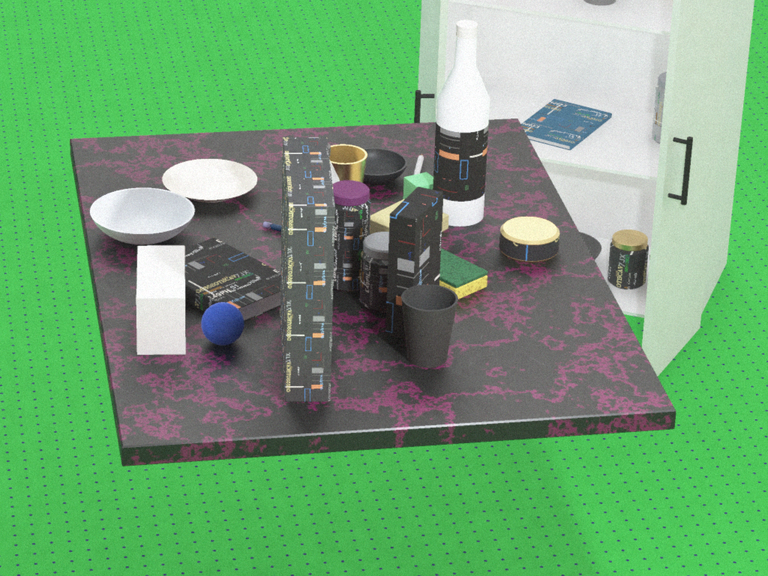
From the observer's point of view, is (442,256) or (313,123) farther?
(313,123)

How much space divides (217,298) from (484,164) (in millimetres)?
487

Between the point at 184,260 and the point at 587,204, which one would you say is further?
the point at 587,204

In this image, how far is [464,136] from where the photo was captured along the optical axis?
3.660m

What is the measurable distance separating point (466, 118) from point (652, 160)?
52.39 inches

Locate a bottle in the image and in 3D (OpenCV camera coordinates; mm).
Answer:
(462, 133), at (112, -220, 3659)

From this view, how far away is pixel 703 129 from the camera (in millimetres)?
4667

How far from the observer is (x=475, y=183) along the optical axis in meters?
3.703

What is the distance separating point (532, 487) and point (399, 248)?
1.167m

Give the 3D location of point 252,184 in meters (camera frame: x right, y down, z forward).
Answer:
(-0.195, -0.153, 3.790)

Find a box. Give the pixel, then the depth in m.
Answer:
(307, 268), 3.181 m

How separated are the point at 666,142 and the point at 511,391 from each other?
1297 millimetres

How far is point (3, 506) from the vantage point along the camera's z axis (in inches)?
170.55

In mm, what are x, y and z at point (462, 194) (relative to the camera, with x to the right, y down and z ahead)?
(113, -135, 3704)

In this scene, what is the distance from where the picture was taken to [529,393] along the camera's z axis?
130.26 inches

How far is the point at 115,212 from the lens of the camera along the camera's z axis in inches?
145.69

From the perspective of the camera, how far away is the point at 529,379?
10.962ft

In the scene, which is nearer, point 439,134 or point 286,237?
point 286,237

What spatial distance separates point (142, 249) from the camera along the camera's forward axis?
135.66 inches
